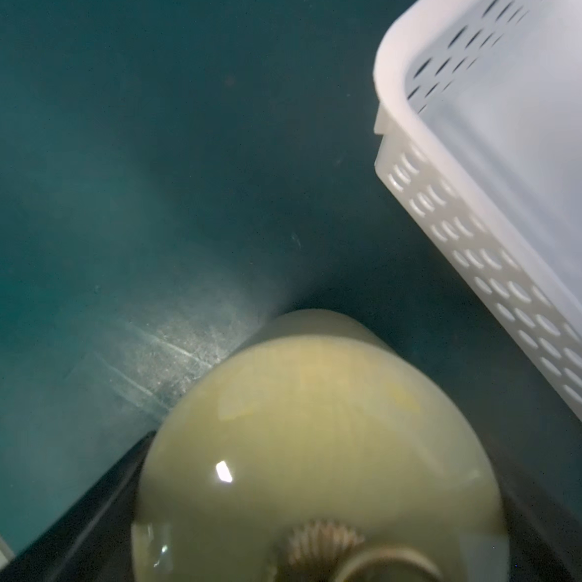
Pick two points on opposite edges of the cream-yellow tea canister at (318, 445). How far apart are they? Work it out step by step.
Actual span ≈ 7.1 cm
Edges: (151, 445), (481, 445)
Apparent span = 481 - 151 = 330 px
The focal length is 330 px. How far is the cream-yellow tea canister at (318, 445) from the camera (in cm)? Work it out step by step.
Distance = focal length × actual span / apparent span = 330 × 7.1 / 330 = 7.1 cm
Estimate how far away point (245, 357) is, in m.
0.073
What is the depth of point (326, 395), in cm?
6.7
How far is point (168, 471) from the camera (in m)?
0.068
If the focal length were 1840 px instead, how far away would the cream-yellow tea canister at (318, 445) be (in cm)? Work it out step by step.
Distance = focal length × actual span / apparent span = 1840 × 7.1 / 330 = 39.6 cm
